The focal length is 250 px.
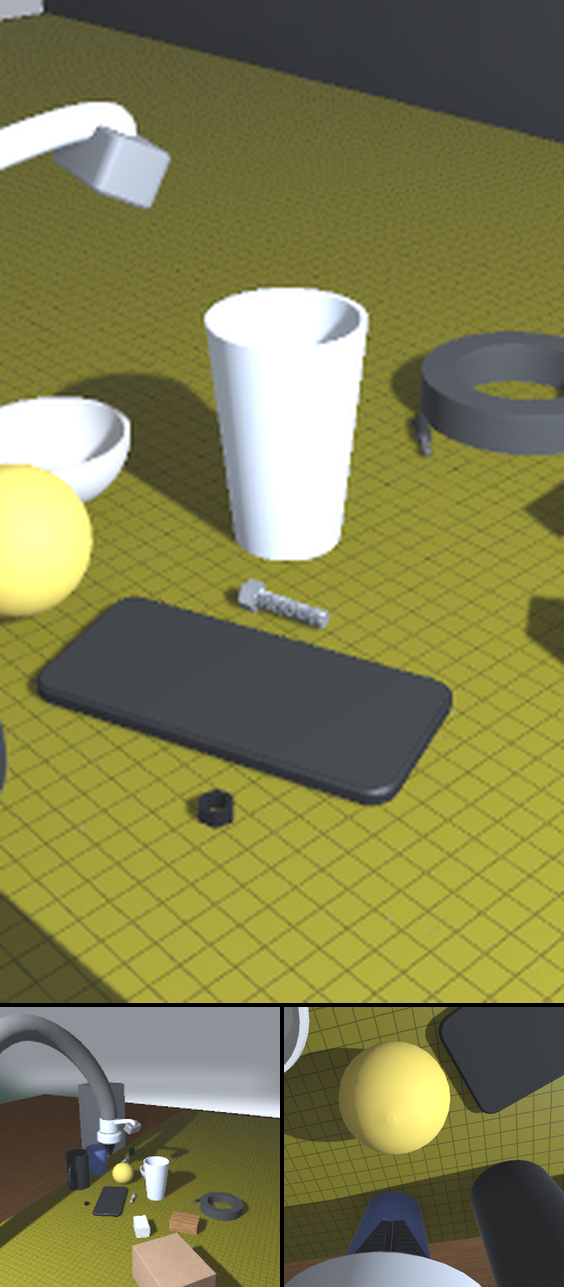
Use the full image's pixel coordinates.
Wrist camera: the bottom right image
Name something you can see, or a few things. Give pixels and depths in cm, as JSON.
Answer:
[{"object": "ball", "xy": [394, 1097], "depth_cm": 12.3}, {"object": "mug", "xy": [550, 1231], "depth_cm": 15.0}]

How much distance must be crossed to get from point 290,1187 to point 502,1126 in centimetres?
19.6

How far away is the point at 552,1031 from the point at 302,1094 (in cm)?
18.0

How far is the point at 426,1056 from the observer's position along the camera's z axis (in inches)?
5.42

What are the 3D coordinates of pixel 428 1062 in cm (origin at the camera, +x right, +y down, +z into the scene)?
(0.2, -4.5, 13.5)

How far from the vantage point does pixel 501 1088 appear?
18.3 cm

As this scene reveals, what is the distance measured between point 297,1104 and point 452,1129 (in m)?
0.125

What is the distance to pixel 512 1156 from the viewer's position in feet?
0.716

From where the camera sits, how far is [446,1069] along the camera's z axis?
7.21 inches

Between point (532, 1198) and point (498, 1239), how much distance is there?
3.6 cm

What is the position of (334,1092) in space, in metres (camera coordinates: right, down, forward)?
(-0.069, -0.042, 0.187)

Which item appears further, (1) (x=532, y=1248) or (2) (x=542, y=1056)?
(2) (x=542, y=1056)

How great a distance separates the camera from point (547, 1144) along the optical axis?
214 millimetres

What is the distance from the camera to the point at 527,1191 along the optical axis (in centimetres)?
18.2

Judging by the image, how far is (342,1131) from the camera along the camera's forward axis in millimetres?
202

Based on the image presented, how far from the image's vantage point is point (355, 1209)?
0.789 ft
